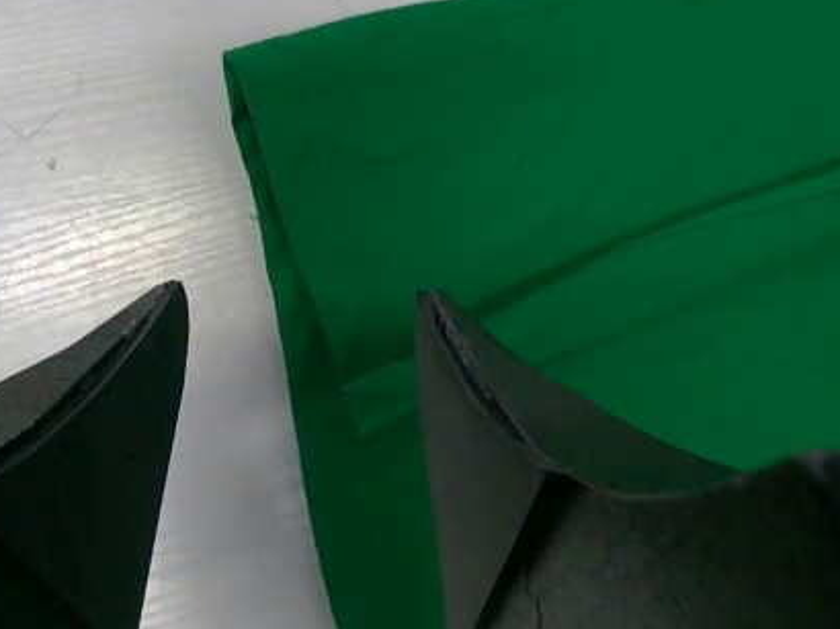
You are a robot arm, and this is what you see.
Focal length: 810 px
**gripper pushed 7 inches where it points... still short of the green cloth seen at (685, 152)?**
Nope

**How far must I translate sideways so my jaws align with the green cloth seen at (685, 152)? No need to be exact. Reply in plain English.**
The TCP must translate sideways to align with the green cloth seen at (685, 152), by 13 centimetres to the right.

